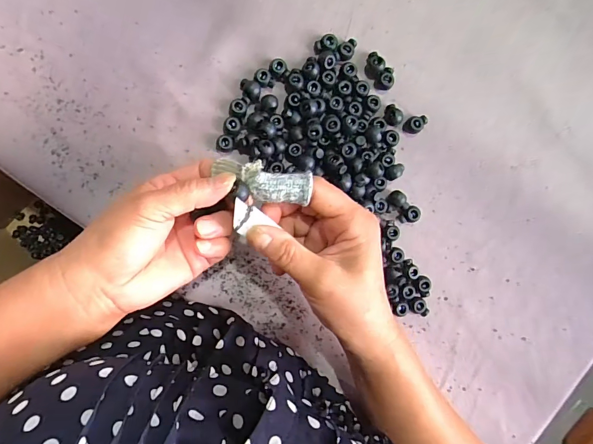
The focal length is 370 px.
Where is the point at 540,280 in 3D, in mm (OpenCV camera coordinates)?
(232, 56, 375)

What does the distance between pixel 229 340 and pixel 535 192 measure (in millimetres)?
319

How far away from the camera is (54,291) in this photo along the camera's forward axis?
0.214m

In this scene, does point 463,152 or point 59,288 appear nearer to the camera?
point 59,288

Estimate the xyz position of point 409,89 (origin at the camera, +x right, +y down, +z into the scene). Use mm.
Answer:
(105, -126, 361)

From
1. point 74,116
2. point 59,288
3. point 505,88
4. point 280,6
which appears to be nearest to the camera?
point 59,288

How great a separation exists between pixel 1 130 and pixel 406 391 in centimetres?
39.1

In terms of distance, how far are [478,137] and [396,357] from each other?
23.1 cm

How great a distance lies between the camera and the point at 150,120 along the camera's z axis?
0.321 meters

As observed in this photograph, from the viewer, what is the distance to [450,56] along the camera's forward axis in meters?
0.373

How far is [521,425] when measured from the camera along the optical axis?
0.382 meters

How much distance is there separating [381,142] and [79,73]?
27.4 centimetres

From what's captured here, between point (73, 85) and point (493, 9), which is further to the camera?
point (493, 9)

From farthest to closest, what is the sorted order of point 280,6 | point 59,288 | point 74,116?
point 280,6
point 74,116
point 59,288

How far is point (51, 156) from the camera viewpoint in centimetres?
30.8

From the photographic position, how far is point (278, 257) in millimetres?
240

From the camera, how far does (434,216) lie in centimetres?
36.1

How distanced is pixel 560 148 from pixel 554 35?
0.114 meters

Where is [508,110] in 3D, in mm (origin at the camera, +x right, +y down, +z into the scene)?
(204, -108, 376)

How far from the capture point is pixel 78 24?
1.028ft

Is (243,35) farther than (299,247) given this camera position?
Yes

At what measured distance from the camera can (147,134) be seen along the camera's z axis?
1.054 ft

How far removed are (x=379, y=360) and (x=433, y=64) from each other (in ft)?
0.919
